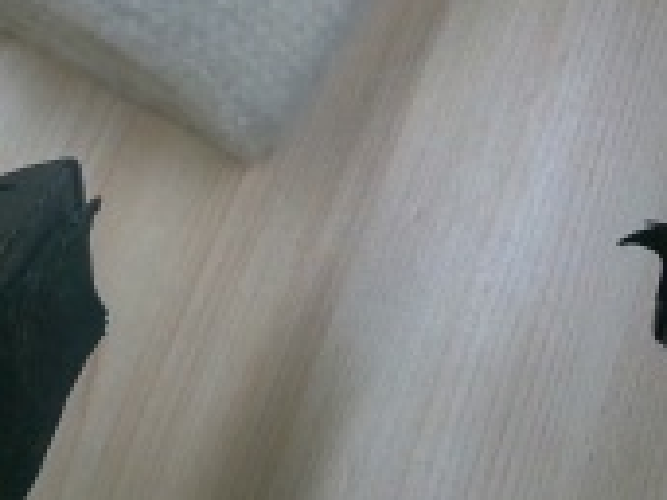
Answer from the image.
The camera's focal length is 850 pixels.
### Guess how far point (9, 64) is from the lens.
0.172 metres

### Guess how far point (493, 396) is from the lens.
0.178 metres

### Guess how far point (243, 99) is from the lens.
0.166 metres

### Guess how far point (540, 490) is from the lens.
0.176 metres

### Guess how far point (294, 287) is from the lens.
0.174 metres

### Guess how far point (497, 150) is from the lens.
0.189 metres

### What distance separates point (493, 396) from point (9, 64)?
0.121 metres

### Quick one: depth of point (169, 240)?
0.171 metres

